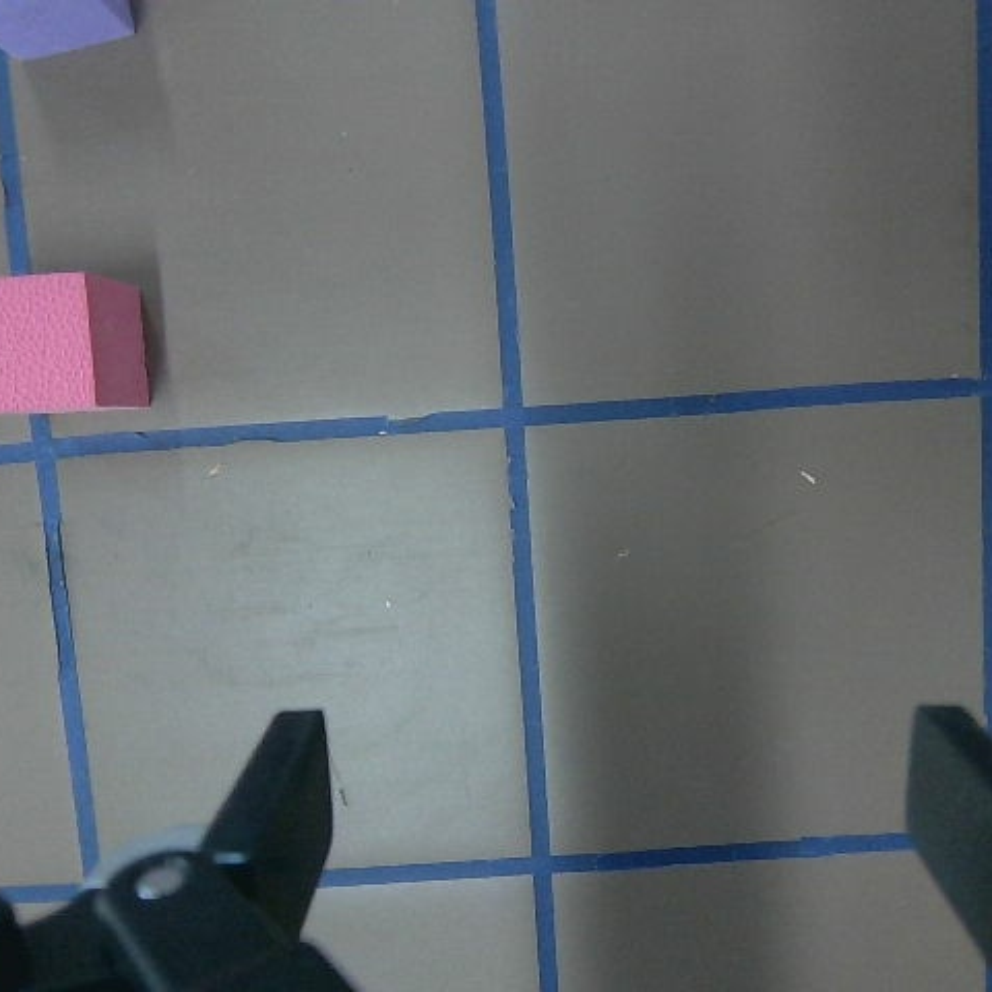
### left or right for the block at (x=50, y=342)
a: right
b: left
b: left

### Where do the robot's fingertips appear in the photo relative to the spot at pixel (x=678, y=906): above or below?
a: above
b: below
a: above

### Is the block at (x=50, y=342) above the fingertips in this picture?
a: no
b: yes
b: yes

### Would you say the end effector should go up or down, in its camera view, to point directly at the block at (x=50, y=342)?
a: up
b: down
a: up

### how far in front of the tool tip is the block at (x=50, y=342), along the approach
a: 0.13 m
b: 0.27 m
b: 0.27 m

